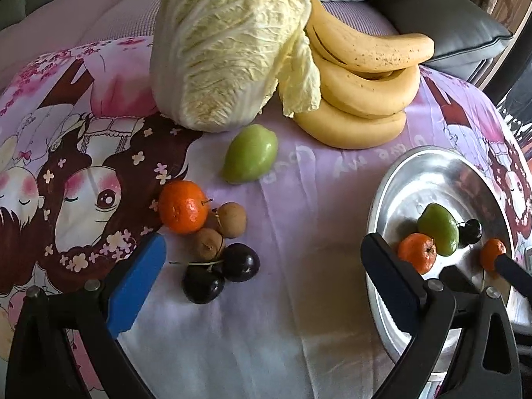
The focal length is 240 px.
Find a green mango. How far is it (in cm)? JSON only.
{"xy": [250, 153], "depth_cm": 18.4}
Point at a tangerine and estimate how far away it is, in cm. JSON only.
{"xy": [183, 207], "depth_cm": 15.5}
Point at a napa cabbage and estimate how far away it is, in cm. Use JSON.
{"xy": [228, 40], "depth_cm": 12.1}
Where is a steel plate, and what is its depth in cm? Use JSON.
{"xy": [391, 188], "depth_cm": 18.6}
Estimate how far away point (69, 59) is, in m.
0.276
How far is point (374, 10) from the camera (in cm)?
44.0
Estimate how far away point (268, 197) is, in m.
0.196
